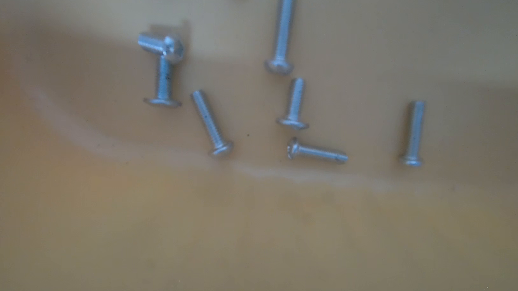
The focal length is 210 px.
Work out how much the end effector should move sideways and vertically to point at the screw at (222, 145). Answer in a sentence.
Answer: The planar move that aligns the end effector with the screw at (222, 145) is 0.019 m left and 0.043 m up.
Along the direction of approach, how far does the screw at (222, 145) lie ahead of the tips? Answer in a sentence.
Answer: To be level with the screw at (222, 145), the gripper must still advance 0.016 m.
